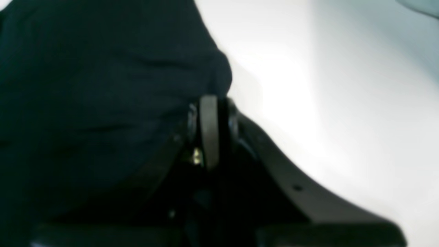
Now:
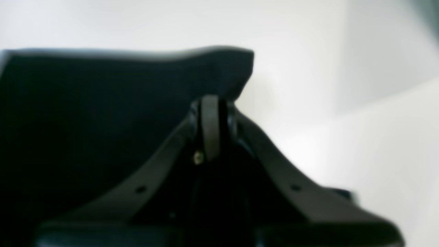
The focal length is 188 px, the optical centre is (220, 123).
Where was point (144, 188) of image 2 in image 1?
on the gripper
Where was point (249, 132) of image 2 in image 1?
on the gripper
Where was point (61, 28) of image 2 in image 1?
out of view
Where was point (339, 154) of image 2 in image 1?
out of view
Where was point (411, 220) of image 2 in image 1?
out of view
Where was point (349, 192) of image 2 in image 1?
out of view
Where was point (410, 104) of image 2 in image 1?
out of view
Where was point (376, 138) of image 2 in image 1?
out of view
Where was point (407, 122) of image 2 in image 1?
out of view
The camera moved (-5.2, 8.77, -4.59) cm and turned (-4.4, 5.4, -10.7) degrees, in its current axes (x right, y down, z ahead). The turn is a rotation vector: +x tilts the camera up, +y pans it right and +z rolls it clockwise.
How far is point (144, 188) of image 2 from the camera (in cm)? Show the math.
In image 1: it moves with the camera, so can't triangulate
Depth ≈ 5.7 cm
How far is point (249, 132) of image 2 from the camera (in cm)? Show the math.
In image 1: it moves with the camera, so can't triangulate
Depth ≈ 8.5 cm
